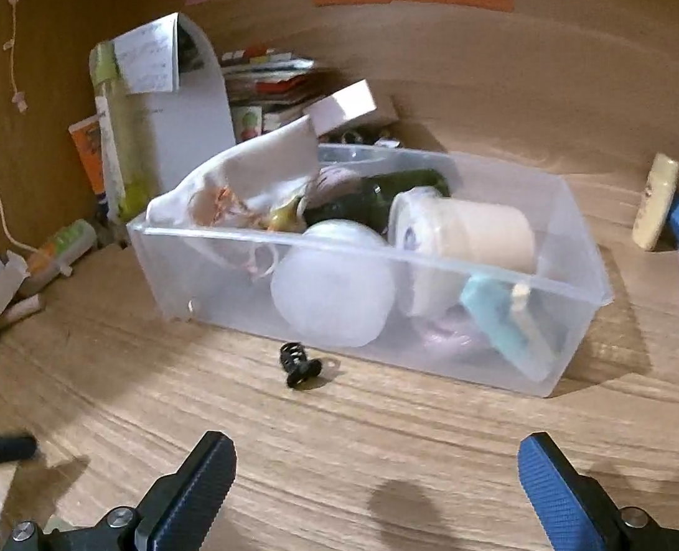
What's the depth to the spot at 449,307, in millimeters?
167 mm

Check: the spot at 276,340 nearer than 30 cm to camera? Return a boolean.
true

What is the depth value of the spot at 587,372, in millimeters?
187 mm

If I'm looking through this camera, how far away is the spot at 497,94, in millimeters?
339 mm

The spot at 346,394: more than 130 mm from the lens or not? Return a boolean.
true

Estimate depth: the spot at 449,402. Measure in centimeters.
18.2 cm

